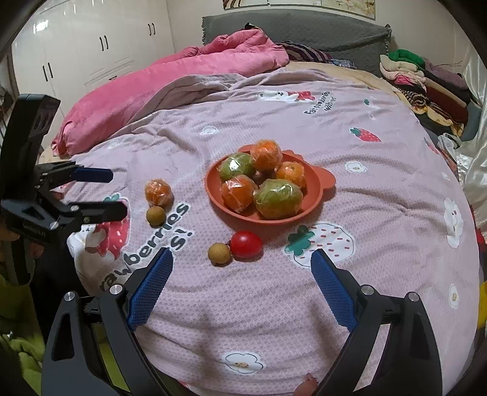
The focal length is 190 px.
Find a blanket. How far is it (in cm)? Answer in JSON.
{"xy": [246, 327], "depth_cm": 13.6}
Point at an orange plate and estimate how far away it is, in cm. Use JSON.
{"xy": [320, 180], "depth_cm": 21.5}
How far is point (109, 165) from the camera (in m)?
0.302
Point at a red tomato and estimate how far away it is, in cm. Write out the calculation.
Pixel: (246, 245)
Edge pixels: (229, 245), (262, 245)
Size in the image = 262 - 229 = 33 px
True size ≈ 3.3 cm
Depth = focal length × true size / size in the image = 190 × 3.3 / 33 = 19.0 cm
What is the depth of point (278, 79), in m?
0.559
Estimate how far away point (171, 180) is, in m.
0.270
